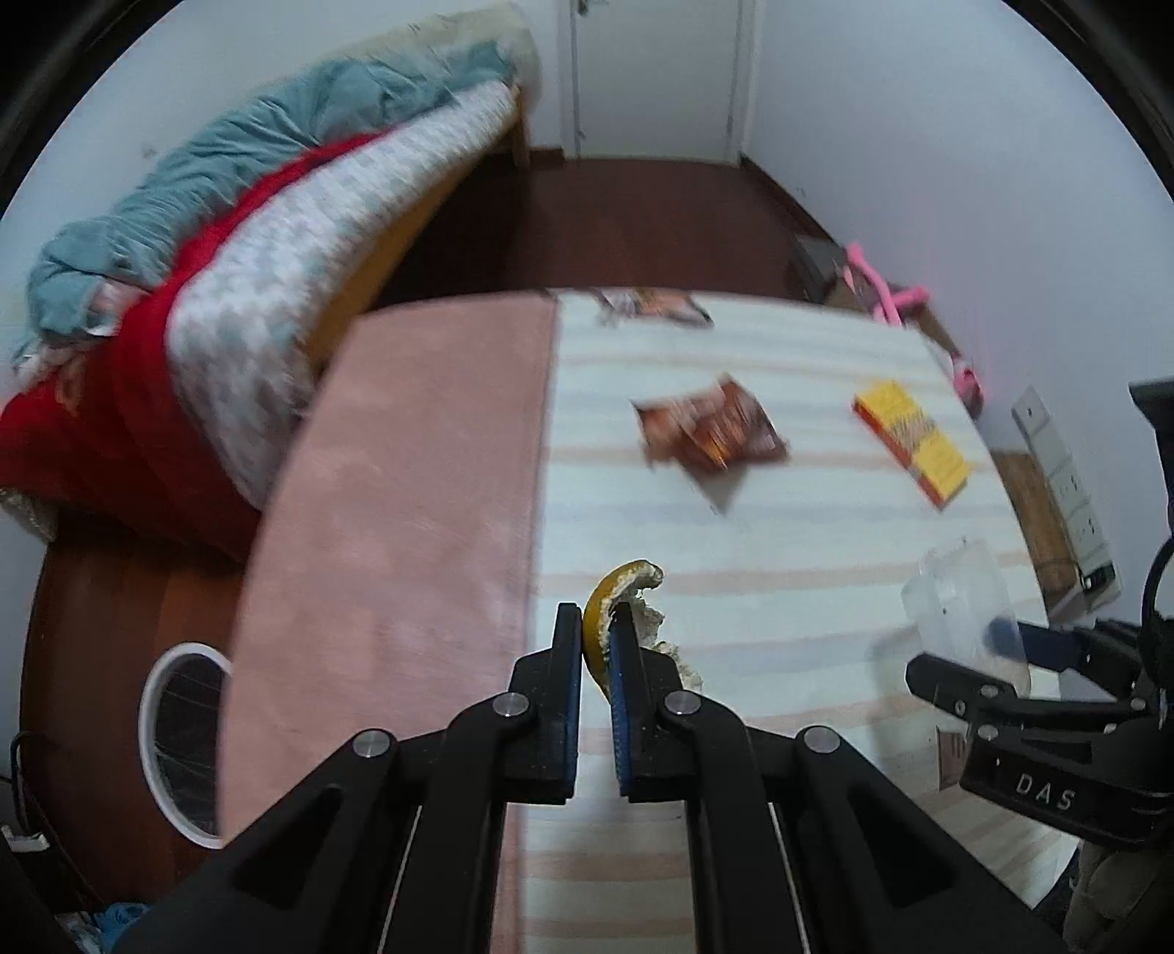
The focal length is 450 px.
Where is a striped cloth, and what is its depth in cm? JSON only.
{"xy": [771, 529], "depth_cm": 24.2}
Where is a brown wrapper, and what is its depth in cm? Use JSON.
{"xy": [709, 434], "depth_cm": 23.9}
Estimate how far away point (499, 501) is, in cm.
25.2
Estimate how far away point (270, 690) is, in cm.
18.8
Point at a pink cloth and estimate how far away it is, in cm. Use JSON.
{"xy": [412, 514], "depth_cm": 24.8}
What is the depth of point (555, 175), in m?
1.650
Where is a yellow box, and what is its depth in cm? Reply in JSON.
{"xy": [910, 441], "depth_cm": 26.2}
